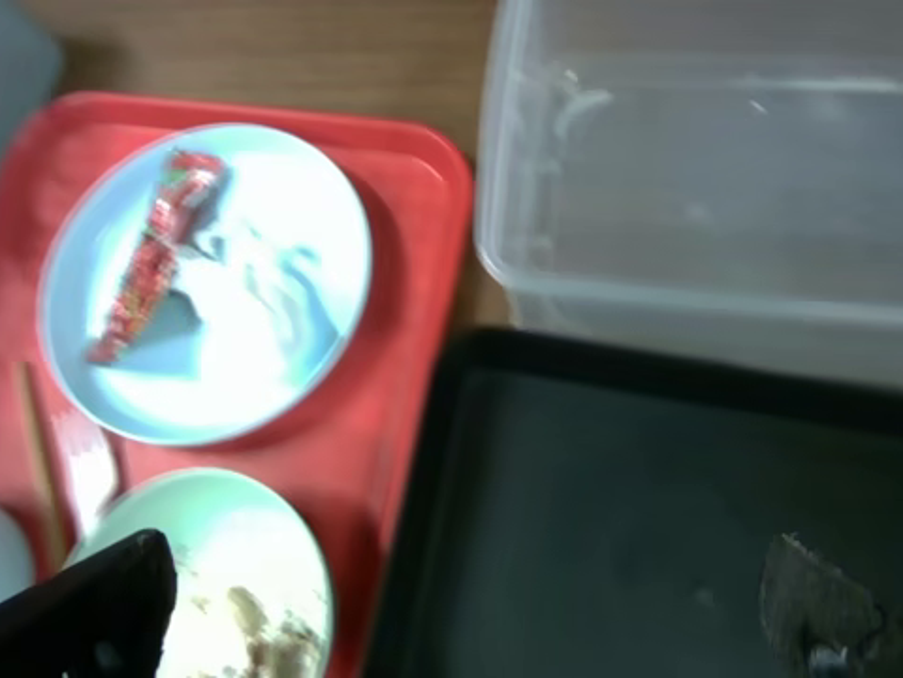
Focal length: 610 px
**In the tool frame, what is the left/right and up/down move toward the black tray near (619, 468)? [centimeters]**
7.1 cm right and 10.4 cm down

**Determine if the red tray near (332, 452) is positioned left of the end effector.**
yes

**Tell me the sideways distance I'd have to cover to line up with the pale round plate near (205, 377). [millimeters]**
139 mm left

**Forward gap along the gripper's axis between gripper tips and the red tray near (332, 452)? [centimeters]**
18.3 cm

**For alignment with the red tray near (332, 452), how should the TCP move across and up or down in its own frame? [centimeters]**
6.9 cm left and 10.9 cm down

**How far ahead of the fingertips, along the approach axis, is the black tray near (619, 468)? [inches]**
6.5 in

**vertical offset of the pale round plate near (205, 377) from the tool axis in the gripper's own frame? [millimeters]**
82 mm down

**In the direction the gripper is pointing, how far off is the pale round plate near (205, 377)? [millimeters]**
211 mm

